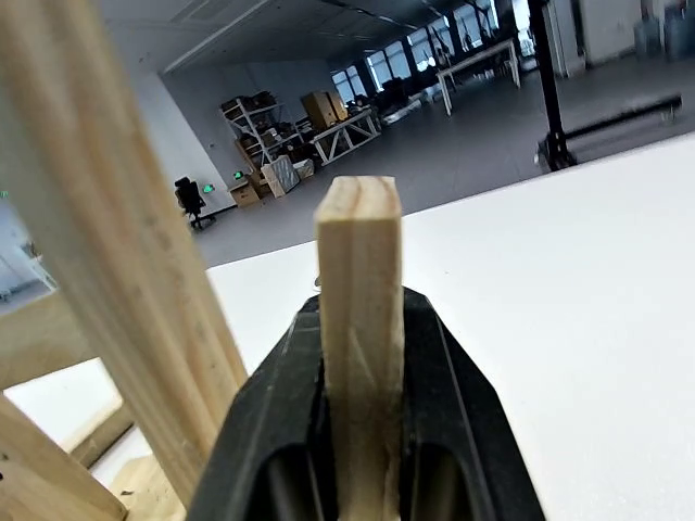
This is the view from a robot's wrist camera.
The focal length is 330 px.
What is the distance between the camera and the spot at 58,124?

6 cm.

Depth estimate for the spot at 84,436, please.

24 cm.

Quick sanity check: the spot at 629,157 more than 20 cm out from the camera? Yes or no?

Yes.

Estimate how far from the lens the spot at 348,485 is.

7 cm.

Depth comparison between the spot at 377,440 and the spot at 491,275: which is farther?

The spot at 491,275.

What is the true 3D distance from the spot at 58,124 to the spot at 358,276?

7 cm.

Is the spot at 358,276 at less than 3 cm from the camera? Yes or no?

No.

